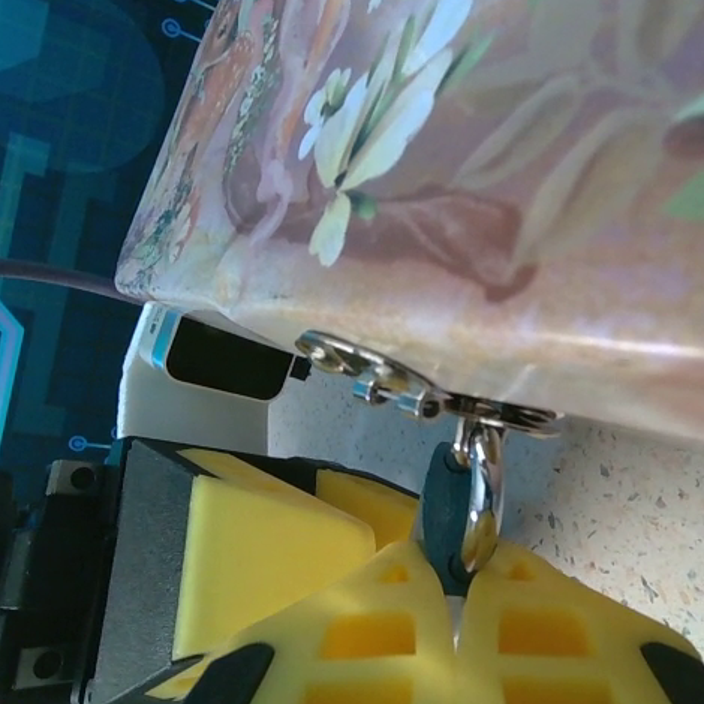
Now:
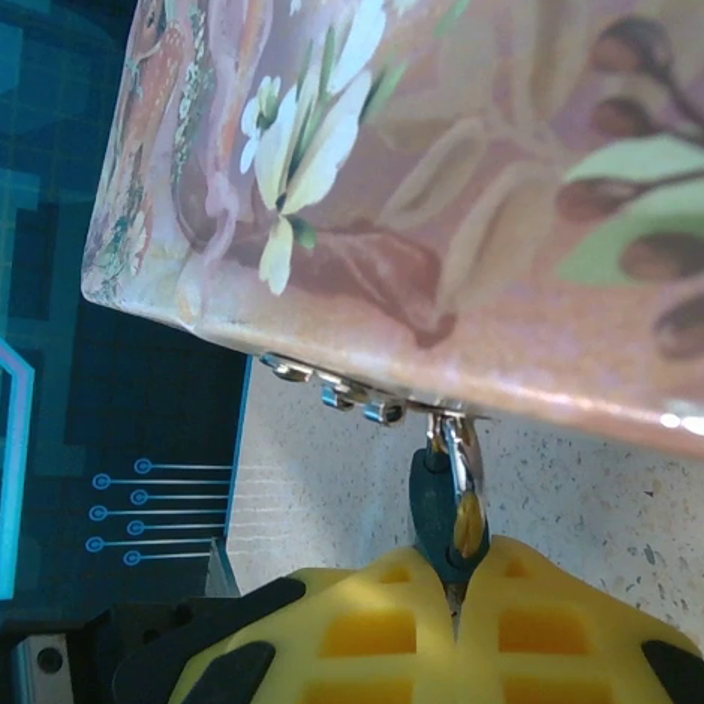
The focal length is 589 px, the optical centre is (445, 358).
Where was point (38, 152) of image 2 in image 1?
[51, 121]
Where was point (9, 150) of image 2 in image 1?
[23, 116]
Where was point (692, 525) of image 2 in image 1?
[584, 495]
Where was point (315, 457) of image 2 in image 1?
[285, 434]
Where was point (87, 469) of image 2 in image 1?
[65, 430]
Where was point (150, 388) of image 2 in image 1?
hidden
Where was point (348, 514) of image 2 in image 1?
hidden
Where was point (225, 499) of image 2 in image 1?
hidden
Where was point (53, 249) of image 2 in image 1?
[55, 215]
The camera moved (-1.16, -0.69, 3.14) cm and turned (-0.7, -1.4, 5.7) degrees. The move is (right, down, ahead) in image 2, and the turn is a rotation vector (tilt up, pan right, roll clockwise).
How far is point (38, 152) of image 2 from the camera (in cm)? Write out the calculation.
Match in image 1: (51, 121)
Lens distortion: small
Corrected for the turn = (51, 121) rotated by (0.7, 1.4, -5.7) degrees = (48, 156)
Shift in x = 48 - 38 = 10 px
Pixels from centre = 48 - 445 = -397 px
Depth = (focal length · move right - pixels from centre · move ahead) / shift = (589 · (-1.16) - (-397) · 3.14) / 10 = (-683.24 - (-1246.58)) / 10 = 563.34 / 10 = 56.3 cm
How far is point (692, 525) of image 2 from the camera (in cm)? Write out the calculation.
Match in image 1: (584, 495)
Lens distortion: small
Corrected for the turn = (584, 495) rotated by (0.7, 1.4, -5.7) degrees = (612, 473)
Shift in x = 612 - 692 = -80 px
Pixels from centre = 612 - 445 = 167 px
Depth = (focal length · move right - pixels from centre · move ahead) / shift = (589 · (-1.16) - 167 · 3.14) / (-80) = (-683.24 - 524.38) / (-80) = -1207.62 / (-80) = 15.1 cm
